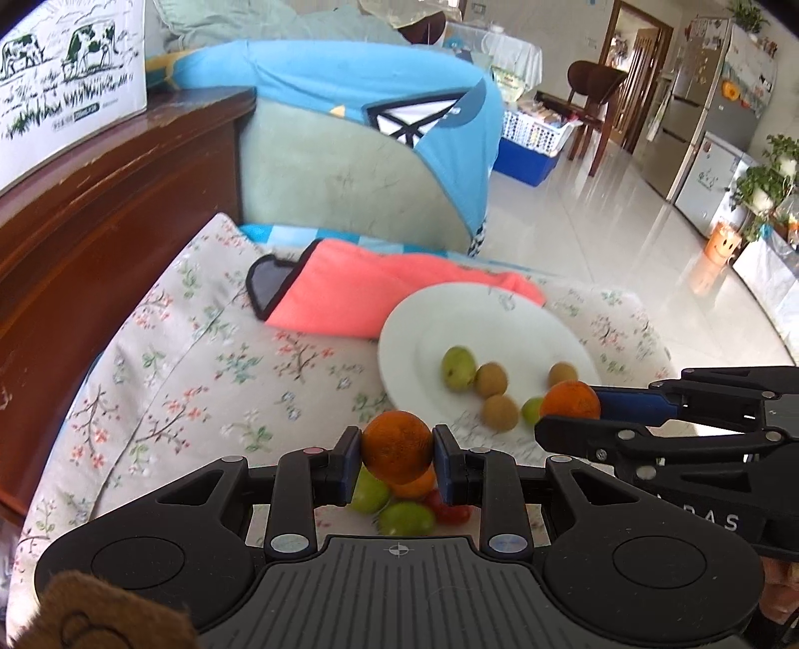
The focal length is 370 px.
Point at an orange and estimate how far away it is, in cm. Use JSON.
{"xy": [395, 442], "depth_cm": 13.5}
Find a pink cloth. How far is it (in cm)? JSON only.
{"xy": [348, 289], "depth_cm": 33.5}
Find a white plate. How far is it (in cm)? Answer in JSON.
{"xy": [503, 327], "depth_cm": 35.7}
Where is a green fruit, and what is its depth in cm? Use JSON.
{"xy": [400, 519], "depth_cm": 20.3}
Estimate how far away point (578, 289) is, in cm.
45.2
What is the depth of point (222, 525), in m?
0.07
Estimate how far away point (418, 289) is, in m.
0.36
